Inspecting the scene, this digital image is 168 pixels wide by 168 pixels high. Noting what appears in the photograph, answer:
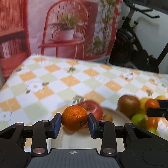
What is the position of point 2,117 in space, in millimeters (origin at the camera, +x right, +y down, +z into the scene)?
(-210, 87, 246)

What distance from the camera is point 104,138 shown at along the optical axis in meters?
0.076

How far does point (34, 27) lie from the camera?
0.660 metres

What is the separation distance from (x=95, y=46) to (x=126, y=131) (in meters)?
1.197

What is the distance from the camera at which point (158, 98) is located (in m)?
0.339

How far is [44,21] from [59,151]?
817mm

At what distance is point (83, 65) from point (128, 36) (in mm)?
1070

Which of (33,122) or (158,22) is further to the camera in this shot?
(158,22)

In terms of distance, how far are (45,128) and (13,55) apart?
72.2cm

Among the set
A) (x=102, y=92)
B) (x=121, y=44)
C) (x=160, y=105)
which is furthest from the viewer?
(x=121, y=44)

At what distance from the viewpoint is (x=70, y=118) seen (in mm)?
142

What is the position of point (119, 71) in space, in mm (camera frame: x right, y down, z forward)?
(169, -60, 549)

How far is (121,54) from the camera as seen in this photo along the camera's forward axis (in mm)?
1475

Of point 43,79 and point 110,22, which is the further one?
point 110,22

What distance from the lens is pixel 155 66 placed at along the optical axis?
47.27 inches

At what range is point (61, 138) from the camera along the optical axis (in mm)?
231

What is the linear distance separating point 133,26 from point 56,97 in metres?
1.360

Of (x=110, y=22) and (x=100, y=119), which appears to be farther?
(x=110, y=22)

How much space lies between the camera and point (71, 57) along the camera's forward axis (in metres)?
1.053

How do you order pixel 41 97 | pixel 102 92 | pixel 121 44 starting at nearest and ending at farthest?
pixel 41 97
pixel 102 92
pixel 121 44

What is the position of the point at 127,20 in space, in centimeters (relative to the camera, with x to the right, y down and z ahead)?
(55.2, -77.9, 124.3)

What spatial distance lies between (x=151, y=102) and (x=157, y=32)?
1.507 meters

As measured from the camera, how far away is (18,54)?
66.9 centimetres
